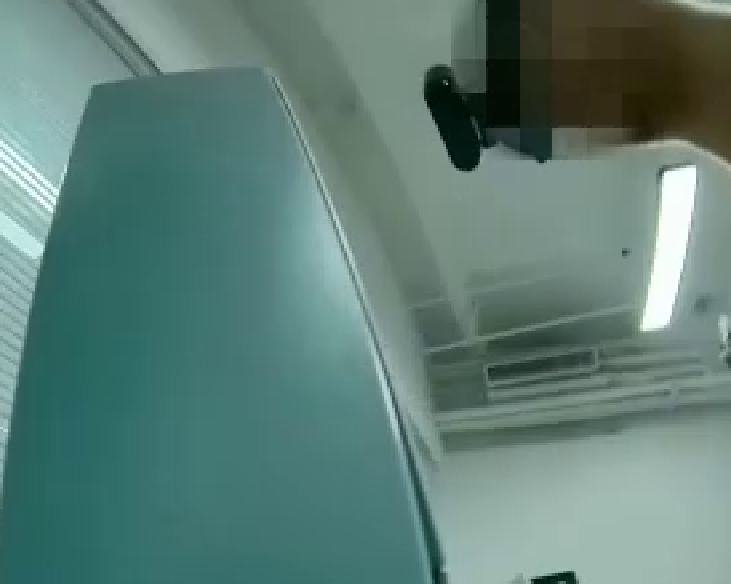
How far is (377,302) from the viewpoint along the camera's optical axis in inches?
94.03

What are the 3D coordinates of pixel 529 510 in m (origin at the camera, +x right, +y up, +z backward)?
(1.249, -1.442, -2.697)

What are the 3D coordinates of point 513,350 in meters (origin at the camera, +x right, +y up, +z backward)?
(1.138, -0.412, -3.220)

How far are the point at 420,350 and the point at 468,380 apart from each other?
522mm

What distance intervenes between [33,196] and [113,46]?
0.632 metres

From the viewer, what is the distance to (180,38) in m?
1.187

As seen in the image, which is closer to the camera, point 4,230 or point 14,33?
point 4,230

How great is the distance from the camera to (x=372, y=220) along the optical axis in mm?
2603

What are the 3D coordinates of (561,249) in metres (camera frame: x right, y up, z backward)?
(1.238, 0.291, -2.692)

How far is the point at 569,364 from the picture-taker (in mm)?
2984

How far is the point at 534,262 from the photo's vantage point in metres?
2.782

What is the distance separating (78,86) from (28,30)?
0.181 metres

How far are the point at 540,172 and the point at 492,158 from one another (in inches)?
11.14

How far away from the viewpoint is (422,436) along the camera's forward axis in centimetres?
278.9

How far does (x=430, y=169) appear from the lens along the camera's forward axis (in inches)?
92.39

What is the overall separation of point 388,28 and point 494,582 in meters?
3.148

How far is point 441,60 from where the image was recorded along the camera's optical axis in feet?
6.295

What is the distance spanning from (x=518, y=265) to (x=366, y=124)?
1336mm

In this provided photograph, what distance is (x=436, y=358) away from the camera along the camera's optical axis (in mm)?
3375
